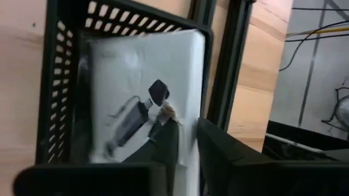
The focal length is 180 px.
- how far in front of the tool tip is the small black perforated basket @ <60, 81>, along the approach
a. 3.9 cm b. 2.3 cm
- b
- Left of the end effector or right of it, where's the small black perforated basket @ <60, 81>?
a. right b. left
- b
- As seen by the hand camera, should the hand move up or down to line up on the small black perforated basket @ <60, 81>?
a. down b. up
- b
